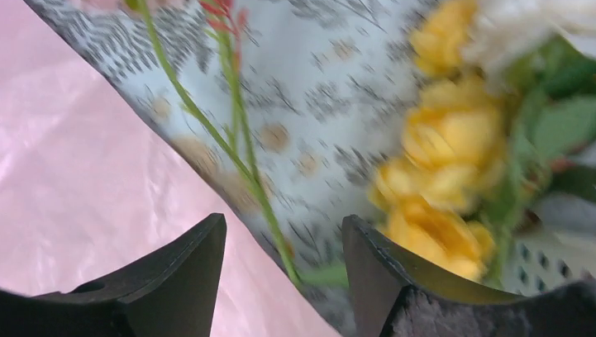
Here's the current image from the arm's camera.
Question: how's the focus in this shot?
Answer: The whole image is soft and blurry, with the yellow flowers noticeably out of focus.

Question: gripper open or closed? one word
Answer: Open

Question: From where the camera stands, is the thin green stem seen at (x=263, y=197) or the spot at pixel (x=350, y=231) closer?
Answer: The spot at pixel (x=350, y=231)

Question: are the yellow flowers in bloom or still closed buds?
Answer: In bloom

